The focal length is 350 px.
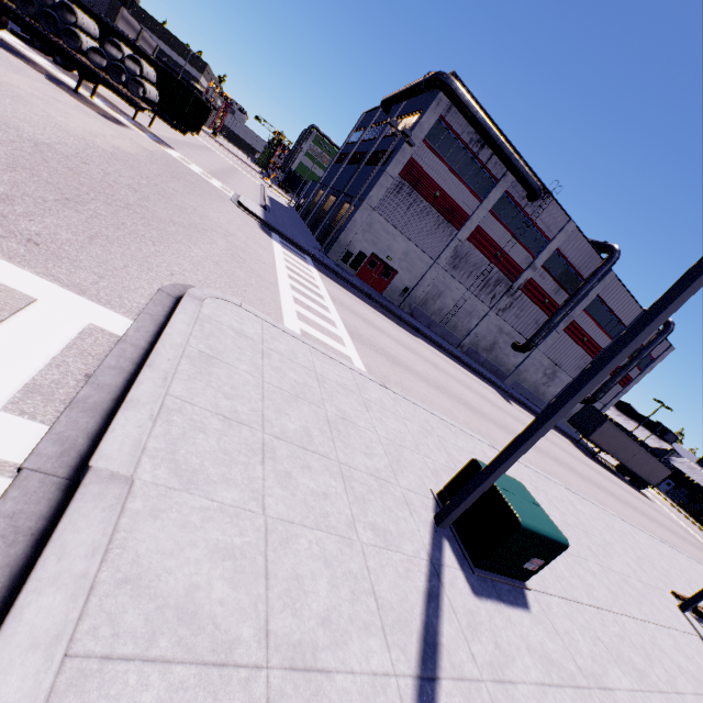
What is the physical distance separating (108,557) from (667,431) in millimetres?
98414

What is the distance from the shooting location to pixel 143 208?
9.66 m

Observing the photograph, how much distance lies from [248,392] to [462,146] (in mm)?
28268

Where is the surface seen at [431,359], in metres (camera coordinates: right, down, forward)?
(4.62, 0.48, 20.39)

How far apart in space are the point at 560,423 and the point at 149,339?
48404 millimetres

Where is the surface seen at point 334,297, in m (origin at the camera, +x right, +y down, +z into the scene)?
(-0.82, -2.63, 17.02)

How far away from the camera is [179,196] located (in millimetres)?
13539

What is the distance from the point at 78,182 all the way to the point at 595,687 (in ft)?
43.5

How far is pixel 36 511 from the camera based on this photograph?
8.28 ft

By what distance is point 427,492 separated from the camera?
6.14m

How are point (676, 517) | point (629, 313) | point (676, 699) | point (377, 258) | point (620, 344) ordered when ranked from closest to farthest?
point (620, 344), point (676, 699), point (377, 258), point (629, 313), point (676, 517)

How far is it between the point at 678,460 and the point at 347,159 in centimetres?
8576

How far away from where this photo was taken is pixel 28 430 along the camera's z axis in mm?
3010

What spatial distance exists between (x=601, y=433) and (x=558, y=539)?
36312mm

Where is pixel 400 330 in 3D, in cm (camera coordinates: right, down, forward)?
(309, -135, 2222)

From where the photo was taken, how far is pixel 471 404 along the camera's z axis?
672 inches

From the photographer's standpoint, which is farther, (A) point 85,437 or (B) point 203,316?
(B) point 203,316

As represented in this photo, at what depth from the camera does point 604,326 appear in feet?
125

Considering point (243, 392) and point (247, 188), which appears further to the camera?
point (247, 188)

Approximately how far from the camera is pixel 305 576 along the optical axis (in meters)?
3.26

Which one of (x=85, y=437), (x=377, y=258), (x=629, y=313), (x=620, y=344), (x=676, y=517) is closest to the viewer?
(x=85, y=437)

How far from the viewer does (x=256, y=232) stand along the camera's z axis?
17797mm

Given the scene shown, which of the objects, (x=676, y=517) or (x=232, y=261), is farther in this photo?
(x=676, y=517)
